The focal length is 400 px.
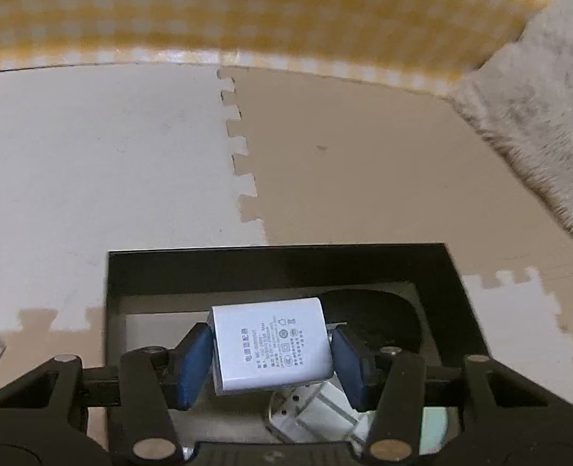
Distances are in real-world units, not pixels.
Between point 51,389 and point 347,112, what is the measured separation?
0.40 m

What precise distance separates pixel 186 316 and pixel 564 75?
1.587ft

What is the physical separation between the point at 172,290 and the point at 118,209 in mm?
98

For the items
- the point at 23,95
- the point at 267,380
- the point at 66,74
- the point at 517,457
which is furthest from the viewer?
the point at 66,74

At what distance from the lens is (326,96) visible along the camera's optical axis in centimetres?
43.2

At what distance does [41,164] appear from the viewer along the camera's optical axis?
0.28 m

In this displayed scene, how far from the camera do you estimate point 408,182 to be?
14.93 inches

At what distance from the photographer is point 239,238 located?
0.952 feet

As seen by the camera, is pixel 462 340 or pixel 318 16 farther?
pixel 318 16

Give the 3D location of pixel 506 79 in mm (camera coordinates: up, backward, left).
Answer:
(199, -433, -286)

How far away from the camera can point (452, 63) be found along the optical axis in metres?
0.48

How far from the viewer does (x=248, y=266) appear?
0.22 meters

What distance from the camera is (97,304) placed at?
232mm

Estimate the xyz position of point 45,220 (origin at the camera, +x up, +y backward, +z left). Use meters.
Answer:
(0.010, -0.255, 0.176)

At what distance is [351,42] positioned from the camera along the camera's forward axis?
433 mm

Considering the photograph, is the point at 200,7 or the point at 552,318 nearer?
the point at 552,318

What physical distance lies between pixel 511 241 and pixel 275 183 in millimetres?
253

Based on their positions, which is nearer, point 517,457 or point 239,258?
point 517,457

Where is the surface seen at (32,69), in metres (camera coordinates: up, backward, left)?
(0.183, -0.351, 0.279)

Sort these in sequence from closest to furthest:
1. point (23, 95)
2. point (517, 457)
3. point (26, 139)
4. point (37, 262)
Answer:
point (517, 457) → point (37, 262) → point (26, 139) → point (23, 95)

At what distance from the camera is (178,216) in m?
0.29

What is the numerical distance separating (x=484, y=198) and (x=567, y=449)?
39.6cm

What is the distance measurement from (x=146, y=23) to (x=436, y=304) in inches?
14.90
